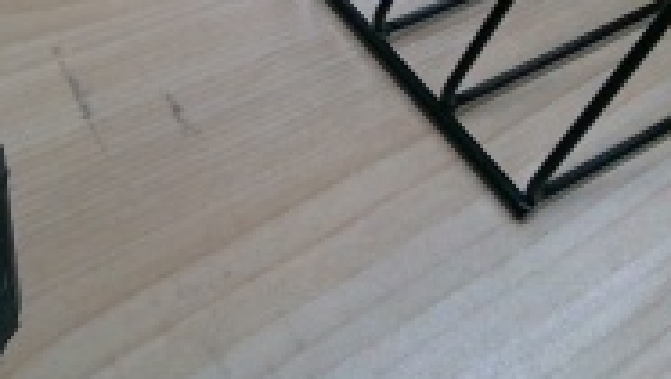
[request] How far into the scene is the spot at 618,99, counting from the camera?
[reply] 209 mm
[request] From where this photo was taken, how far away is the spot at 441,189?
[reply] 190 mm
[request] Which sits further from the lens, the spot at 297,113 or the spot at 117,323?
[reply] The spot at 297,113
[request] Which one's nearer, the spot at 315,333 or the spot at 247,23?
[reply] The spot at 315,333
